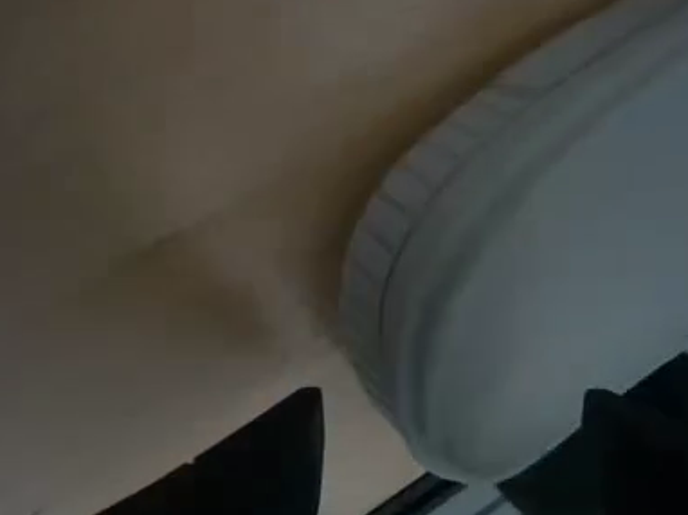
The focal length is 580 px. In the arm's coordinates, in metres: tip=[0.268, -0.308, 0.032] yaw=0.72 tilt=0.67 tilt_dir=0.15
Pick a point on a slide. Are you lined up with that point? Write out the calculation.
Slide: at (577, 260)
Going straight down, the gripper lands at: (439, 404)
Offset right in the image ≈ 0.032 m
Offset up in the image ≈ 0.021 m
Image right, in the arm's axes = (cos(yaw), sin(yaw)) = (cos(0.72), sin(0.72)) = (0.752, 0.659)
Image up, in the arm's axes = (-sin(yaw), cos(yaw)) = (-0.659, 0.752)
Move = offset right * image right + offset up * image up = 0.032 * (0.752, 0.659) + 0.021 * (-0.659, 0.752) = (0.010, 0.037) m
Goal = tip + move = (0.268, -0.308) + (0.010, 0.037) = (0.278, -0.271) m
Length of the move = sqrt(0.010^2 + 0.037^2) = 0.038 m
Lined up (within 0.02 m)? 0.038 >= 0.02, so no
